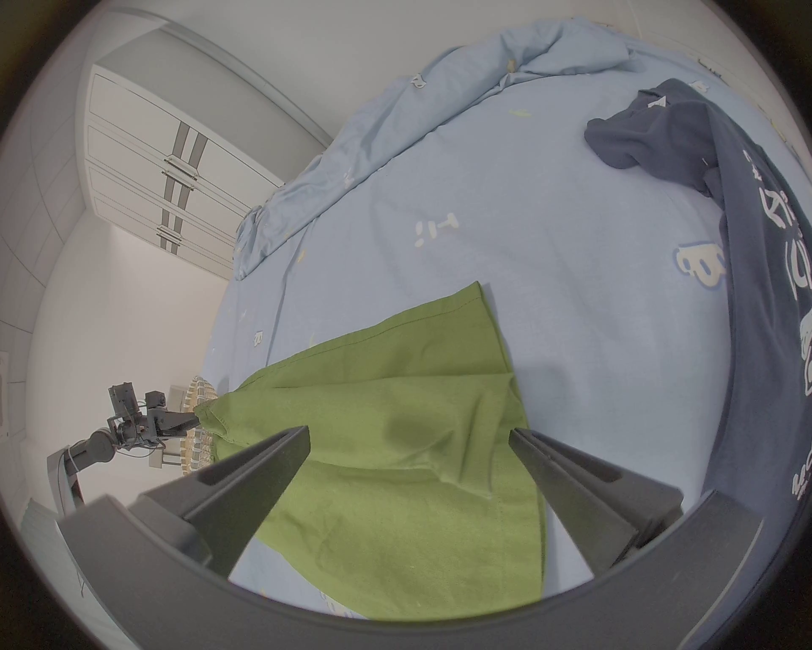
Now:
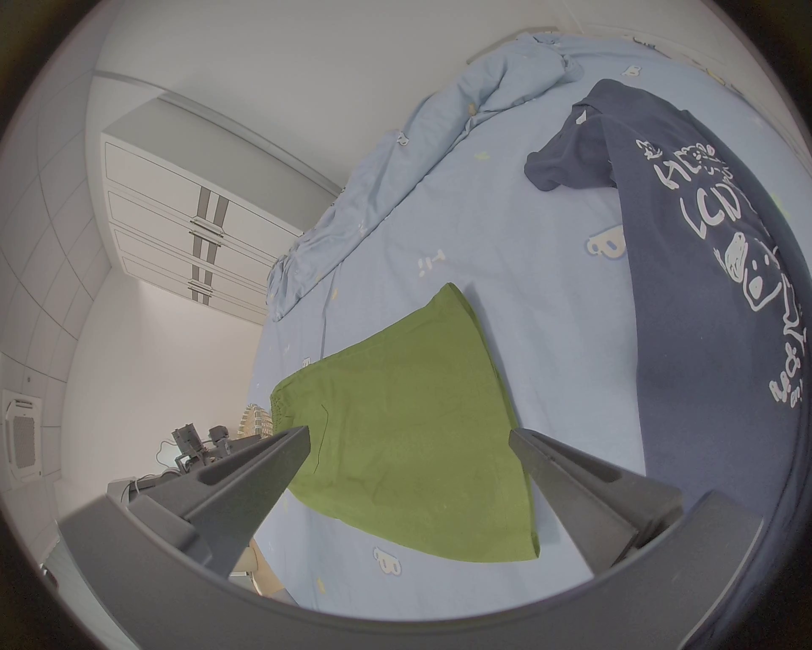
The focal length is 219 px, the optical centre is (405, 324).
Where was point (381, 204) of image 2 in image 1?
[377, 151]
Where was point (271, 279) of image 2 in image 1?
[240, 232]
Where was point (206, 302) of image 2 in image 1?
[174, 252]
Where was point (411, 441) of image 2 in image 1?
[376, 500]
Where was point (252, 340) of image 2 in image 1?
[220, 297]
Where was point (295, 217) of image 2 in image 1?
[278, 165]
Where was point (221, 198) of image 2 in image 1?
[200, 136]
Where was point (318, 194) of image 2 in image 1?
[309, 145]
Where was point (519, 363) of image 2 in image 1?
[567, 419]
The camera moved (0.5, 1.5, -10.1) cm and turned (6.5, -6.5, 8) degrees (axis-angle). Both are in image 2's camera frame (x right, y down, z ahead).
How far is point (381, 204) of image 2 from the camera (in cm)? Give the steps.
Match in image 1: (377, 151)
Lens distortion: too large to triangulate
Estimated depth: about 47.5 cm
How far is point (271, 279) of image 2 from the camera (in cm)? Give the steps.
Match in image 1: (240, 232)
Lens distortion: too large to triangulate
Estimated depth: about 105.0 cm
